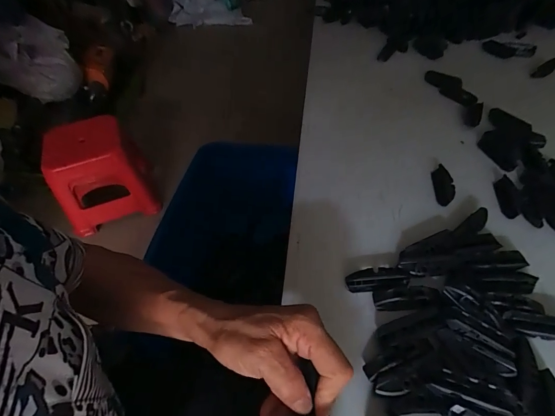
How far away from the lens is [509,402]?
0.274m

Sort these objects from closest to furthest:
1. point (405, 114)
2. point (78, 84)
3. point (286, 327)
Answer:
point (286, 327)
point (405, 114)
point (78, 84)

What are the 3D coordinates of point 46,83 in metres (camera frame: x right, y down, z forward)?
(-0.937, -0.507, 1.423)

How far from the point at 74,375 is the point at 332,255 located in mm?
284

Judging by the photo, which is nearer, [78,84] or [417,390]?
[417,390]

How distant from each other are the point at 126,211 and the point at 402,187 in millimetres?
1007

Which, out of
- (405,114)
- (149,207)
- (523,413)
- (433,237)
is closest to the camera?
(523,413)

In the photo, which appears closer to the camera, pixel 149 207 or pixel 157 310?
pixel 157 310

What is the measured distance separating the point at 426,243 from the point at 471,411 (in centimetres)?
17.7

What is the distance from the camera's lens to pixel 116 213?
119.9 centimetres

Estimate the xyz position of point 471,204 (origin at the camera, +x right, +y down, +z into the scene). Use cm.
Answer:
(26.2, -0.5, 44.5)

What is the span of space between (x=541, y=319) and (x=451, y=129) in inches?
12.69

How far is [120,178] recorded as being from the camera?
116.1 centimetres

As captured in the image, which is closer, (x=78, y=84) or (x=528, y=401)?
(x=528, y=401)

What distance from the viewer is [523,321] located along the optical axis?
1.098ft

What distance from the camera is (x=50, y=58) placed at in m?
1.391

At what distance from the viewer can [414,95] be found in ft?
2.076

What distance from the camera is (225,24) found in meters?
2.489

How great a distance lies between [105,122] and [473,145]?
1122mm

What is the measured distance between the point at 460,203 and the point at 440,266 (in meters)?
0.119

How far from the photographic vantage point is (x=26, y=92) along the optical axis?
1.408m

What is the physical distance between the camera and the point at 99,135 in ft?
3.757

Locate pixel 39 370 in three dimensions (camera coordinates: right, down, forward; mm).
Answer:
(-145, 99, 218)
